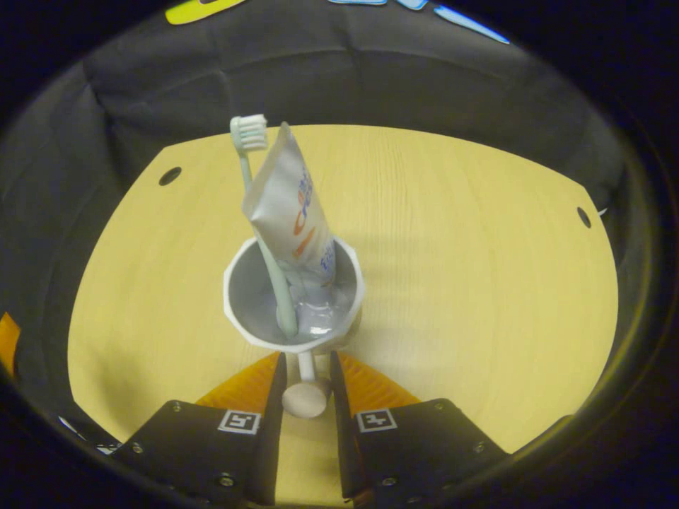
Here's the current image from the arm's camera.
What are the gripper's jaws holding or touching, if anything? The cup's handle
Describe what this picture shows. A wide-angle view from above a gripper shows a light-coloured cup with a toothbrush and a toothpaste tube in it, standing on a pale wooden table against a dark backdrop.
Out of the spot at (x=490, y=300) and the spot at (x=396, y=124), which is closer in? The spot at (x=490, y=300)
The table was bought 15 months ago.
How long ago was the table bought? 15 months ago
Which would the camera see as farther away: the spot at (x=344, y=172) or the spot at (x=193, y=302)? The spot at (x=344, y=172)
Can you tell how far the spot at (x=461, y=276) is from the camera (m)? 0.219m
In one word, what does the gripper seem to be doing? Grasping
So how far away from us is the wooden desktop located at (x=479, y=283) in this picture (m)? 0.215m
